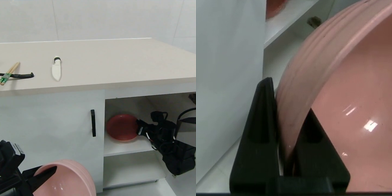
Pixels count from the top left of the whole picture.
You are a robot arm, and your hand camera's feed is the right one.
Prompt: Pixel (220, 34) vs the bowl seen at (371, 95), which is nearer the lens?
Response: The bowl seen at (371, 95)

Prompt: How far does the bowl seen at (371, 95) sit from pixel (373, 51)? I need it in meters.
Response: 0.034 meters

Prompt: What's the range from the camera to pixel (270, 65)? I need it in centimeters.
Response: 69.3 centimeters

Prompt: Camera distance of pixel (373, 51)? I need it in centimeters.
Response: 13.9 centimeters

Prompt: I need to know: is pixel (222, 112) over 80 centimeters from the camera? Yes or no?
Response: No

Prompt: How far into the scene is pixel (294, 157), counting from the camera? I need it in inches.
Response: 3.0 inches

